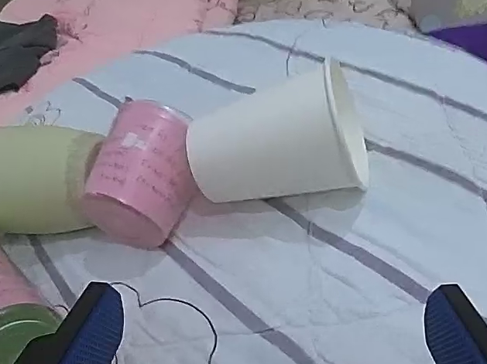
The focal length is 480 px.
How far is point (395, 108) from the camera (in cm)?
30.9
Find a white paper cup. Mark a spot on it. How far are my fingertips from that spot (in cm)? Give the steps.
Where the fingertips would meet: at (275, 297), depth ≈ 12.9 cm
White paper cup: at (290, 137), depth ≈ 24.2 cm
Forward = object depth - fingertip depth = 24.2 - 12.9 = 11.3 cm
Right of the fingertips ≈ 0.9 cm
Down from the fingertips ≈ -5.1 cm
Total distance = sqrt(forward^2 + right^2 + down^2) = sqrt(11.3^2 + 0.9^2 + (-5.1)^2) = 12.4 cm
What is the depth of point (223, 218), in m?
0.280
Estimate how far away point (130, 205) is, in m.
0.248
